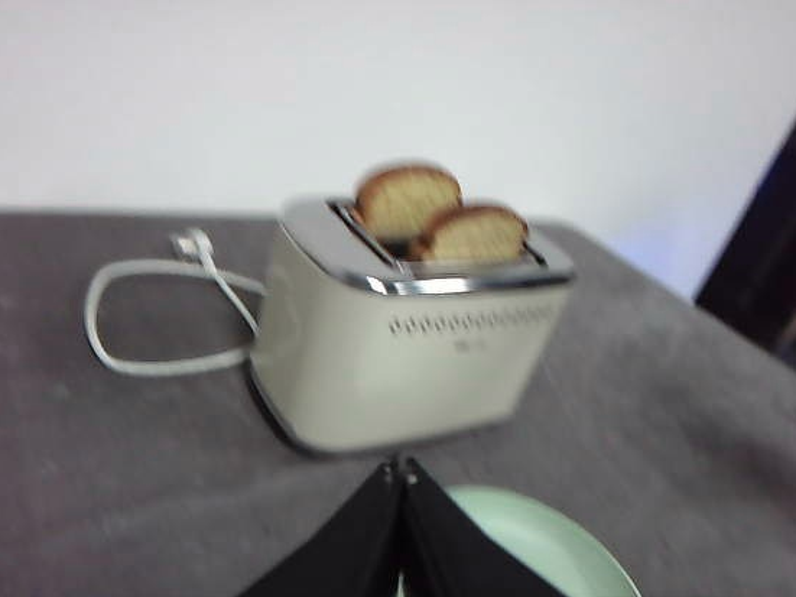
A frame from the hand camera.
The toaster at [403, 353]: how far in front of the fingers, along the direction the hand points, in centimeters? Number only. 34.1
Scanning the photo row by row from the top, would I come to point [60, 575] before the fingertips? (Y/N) N
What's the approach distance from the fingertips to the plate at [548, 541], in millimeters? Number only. 314
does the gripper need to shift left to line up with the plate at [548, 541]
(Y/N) N
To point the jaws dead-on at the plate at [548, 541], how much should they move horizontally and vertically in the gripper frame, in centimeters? 11.7 right / 25.2 down
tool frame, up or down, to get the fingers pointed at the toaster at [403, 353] down
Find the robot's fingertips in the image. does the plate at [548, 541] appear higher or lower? lower
